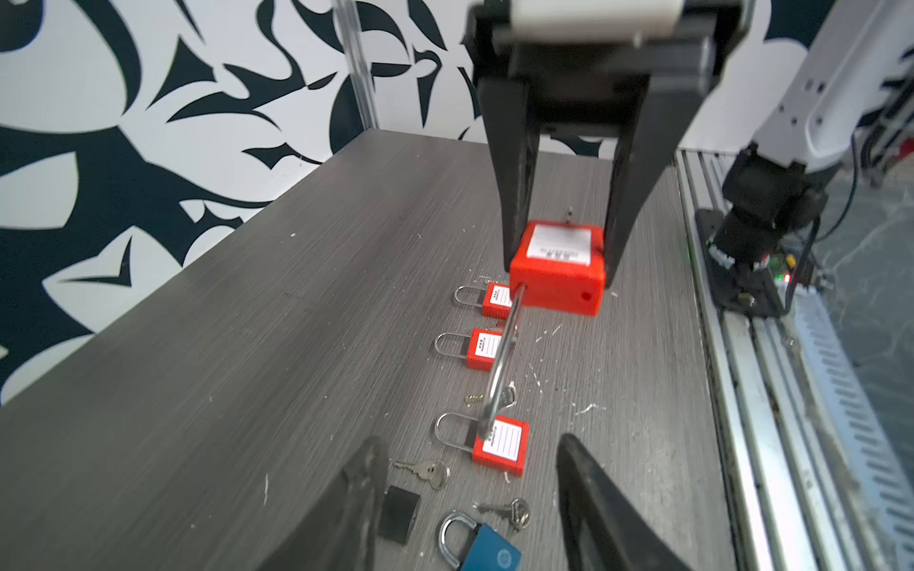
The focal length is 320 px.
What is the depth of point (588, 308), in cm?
13.5
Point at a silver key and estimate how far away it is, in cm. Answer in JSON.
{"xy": [515, 512], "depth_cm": 26.3}
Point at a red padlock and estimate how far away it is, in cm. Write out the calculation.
Location: (557, 264)
Opposite edges: (514, 258), (604, 272)
Span in pixels = √((604 − 514)² + (272 − 258)²) = 91 px
Physical span ≈ 3.7 cm
Distance = focal length × physical span / span in pixels = 320 × 3.7 / 91 = 13.0 cm
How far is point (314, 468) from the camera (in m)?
0.292
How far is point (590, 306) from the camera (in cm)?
13.5
